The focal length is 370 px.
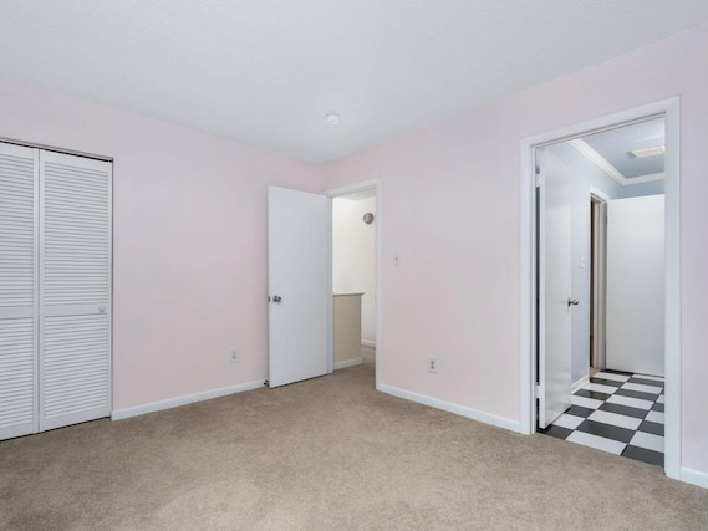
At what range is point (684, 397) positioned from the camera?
2.05 metres

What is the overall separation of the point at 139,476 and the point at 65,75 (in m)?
2.50

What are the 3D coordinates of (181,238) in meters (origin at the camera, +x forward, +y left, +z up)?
(3.18, 1.51, 0.24)

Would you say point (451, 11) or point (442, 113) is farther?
point (442, 113)

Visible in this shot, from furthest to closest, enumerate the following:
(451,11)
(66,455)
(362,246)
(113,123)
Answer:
(362,246)
(113,123)
(66,455)
(451,11)

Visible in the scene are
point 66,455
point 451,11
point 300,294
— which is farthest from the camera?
point 300,294

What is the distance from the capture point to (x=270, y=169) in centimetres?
386

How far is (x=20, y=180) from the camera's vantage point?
8.02ft

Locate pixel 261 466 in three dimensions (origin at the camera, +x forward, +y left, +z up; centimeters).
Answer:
(214, 54, -117)

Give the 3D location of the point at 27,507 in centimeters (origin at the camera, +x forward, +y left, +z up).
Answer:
(170, 155, -116)

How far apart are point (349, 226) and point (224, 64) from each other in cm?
409

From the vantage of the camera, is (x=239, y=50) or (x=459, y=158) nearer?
(x=239, y=50)

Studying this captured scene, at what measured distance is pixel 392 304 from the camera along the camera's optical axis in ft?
11.6

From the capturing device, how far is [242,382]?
11.7 feet

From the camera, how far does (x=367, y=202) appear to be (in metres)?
5.91

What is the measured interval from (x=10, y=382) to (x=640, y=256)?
5857 mm

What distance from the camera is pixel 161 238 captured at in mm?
3068

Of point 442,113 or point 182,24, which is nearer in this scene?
point 182,24

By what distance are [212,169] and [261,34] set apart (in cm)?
168

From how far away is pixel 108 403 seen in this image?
9.21 feet

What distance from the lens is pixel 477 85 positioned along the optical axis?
8.45 ft

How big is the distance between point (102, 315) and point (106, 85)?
1667 millimetres

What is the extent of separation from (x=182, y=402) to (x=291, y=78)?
273 centimetres
